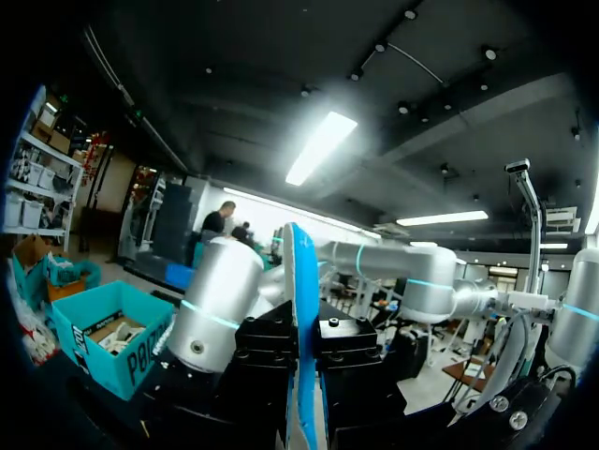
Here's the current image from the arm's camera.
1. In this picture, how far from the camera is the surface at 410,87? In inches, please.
The camera is 57.5in from the surface at 410,87.
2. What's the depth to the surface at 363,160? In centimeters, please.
The depth is 290.7cm.
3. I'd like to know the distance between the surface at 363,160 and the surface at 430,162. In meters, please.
They're about 1.138m apart.
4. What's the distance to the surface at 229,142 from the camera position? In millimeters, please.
About 3706mm from the camera.
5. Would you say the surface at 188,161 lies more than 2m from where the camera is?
Yes
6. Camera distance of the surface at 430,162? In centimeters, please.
261.5cm, roughly.
